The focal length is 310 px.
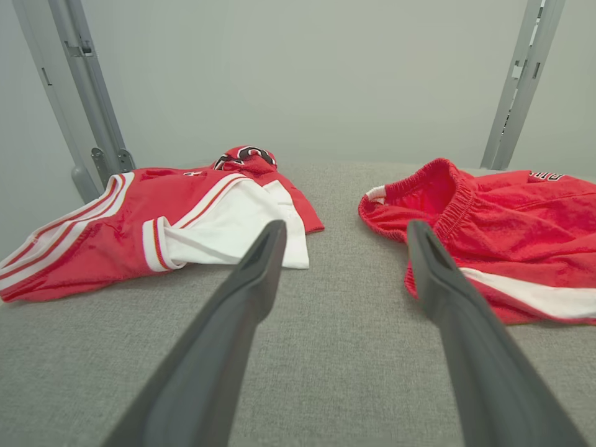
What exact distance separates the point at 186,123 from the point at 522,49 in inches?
32.42

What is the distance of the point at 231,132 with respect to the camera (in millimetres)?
814

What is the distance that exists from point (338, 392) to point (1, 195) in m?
0.71

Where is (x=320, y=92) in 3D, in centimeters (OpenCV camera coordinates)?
(5.4, -31.6, 71.7)

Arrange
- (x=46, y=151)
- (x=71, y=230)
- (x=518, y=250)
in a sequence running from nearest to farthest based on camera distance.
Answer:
(x=518, y=250), (x=71, y=230), (x=46, y=151)

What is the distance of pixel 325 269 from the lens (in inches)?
10.46

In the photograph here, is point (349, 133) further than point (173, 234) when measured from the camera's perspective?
Yes

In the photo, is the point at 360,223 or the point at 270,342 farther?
the point at 360,223

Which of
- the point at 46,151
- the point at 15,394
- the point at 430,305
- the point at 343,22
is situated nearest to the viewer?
the point at 430,305

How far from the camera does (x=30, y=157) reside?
652mm

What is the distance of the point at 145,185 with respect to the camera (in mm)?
320

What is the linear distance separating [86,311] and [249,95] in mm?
629

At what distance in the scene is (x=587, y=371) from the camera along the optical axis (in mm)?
176

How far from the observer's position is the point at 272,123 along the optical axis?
0.78 meters

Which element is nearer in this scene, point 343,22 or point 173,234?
point 173,234

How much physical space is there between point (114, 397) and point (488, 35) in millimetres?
830

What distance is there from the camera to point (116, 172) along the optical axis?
0.93m

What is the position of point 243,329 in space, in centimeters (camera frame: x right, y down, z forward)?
(-1.3, 2.5, 7.4)

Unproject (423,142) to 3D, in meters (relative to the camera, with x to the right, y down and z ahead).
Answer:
(0.320, -0.209, 0.737)

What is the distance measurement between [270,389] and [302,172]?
0.30 meters

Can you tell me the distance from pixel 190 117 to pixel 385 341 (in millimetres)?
777

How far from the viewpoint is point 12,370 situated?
0.730ft

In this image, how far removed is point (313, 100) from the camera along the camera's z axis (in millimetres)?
730
